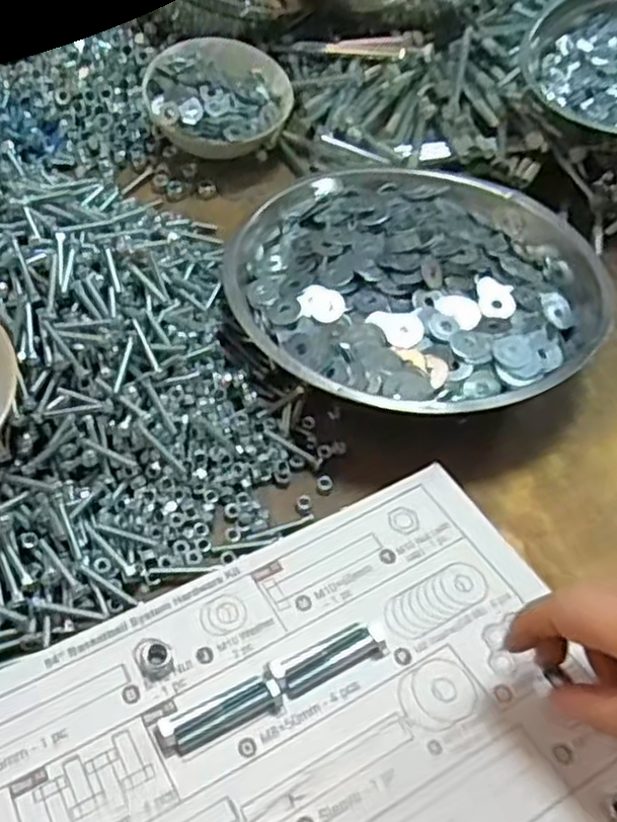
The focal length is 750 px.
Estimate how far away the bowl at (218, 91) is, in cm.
70.5
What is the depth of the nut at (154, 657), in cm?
37.8
